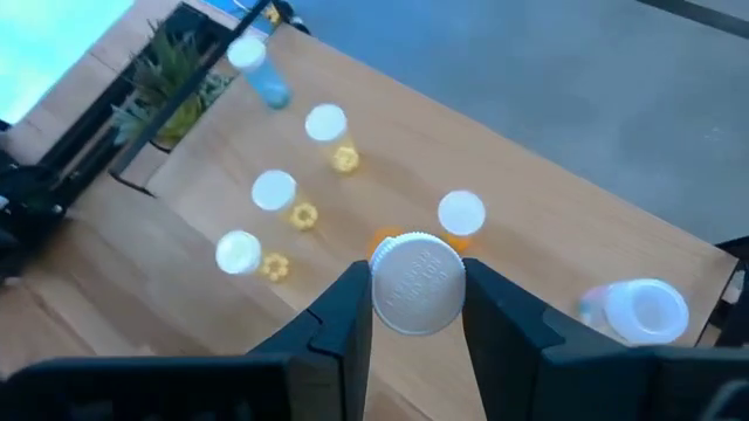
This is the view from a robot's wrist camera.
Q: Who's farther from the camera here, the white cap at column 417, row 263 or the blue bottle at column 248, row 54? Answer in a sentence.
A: The blue bottle lies farther out.
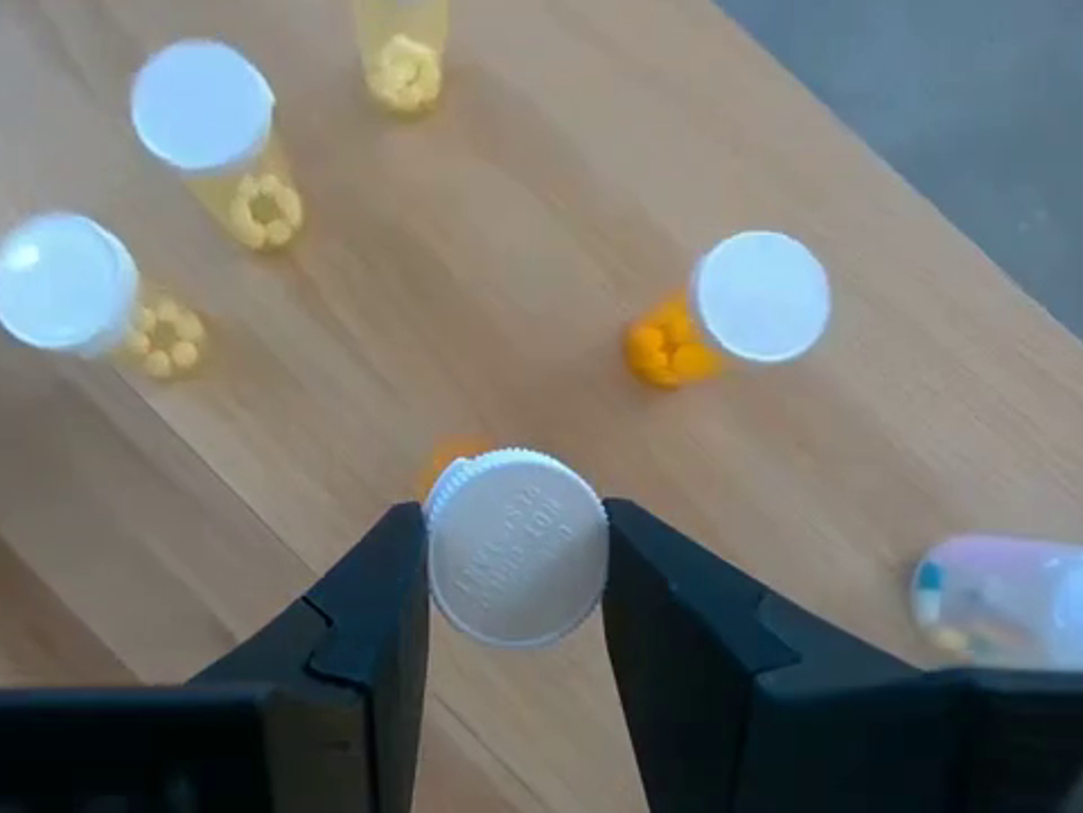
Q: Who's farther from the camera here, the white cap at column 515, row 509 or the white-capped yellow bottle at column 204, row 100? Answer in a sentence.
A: The white-capped yellow bottle lies farther out.
